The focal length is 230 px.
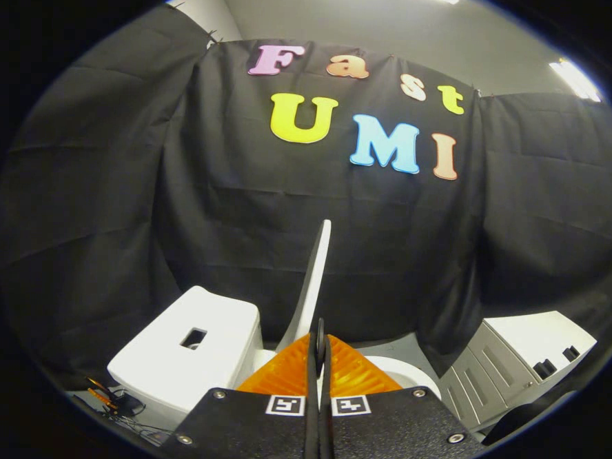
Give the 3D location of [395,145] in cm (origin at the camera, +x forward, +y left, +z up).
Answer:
(100.9, -44.0, 49.9)

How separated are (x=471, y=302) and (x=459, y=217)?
58.6cm

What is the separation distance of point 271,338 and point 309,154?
1.075m

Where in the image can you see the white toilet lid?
(313, 281)

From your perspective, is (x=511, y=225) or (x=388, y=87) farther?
(x=388, y=87)

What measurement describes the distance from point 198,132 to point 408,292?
1.431 metres

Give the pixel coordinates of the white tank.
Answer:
(187, 350)

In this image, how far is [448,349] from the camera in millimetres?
1021

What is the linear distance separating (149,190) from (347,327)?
4.054 ft

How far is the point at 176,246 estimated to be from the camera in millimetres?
928

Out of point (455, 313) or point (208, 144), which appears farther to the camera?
point (455, 313)

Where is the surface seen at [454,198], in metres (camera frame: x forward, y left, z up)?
(1.057, -0.821, 0.211)

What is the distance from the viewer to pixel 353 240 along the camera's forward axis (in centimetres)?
102.0

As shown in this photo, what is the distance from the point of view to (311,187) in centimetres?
99.7

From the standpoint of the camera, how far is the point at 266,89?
0.961 metres

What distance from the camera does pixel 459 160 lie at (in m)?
1.041

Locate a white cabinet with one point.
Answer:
(520,360)

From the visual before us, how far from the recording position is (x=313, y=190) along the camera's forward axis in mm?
998

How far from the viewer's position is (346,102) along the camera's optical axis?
999mm

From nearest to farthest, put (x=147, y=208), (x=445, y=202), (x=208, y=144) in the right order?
(x=147, y=208) → (x=208, y=144) → (x=445, y=202)
